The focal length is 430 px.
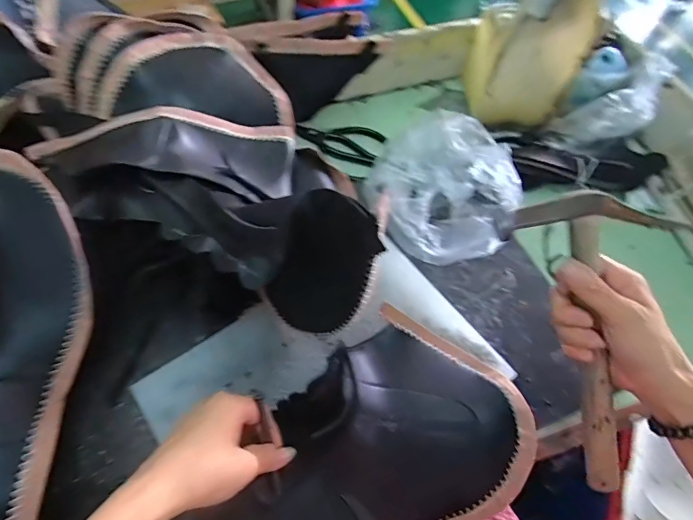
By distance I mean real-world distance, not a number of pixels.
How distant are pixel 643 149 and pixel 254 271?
0.583m

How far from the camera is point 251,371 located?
0.394 meters

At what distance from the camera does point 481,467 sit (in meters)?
0.361

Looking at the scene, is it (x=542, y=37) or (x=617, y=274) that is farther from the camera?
(x=542, y=37)

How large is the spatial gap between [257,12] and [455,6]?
3.706 feet

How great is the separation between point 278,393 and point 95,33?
0.403 meters

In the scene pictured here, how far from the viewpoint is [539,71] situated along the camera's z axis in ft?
1.920

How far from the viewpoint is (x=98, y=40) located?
1.408ft

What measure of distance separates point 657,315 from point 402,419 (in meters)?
0.205

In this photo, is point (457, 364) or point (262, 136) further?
point (262, 136)

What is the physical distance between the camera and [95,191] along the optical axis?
0.354m

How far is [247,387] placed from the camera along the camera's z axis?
0.384 metres

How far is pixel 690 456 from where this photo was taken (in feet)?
1.106

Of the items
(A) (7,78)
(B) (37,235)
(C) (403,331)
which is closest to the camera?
(B) (37,235)

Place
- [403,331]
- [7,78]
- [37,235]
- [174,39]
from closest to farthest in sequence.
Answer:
[37,235]
[403,331]
[174,39]
[7,78]

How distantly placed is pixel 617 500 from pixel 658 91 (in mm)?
561

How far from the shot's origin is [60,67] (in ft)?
1.410

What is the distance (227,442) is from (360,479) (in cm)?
12.5

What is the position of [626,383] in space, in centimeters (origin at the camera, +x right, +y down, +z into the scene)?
(21.7, 9.8, 35.0)

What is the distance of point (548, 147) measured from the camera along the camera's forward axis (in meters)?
0.635

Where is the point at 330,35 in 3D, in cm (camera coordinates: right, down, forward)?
(-2.3, -28.2, 55.6)

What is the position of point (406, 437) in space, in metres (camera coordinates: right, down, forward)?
(0.051, 0.154, 0.370)

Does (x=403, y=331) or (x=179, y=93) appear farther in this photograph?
(x=179, y=93)
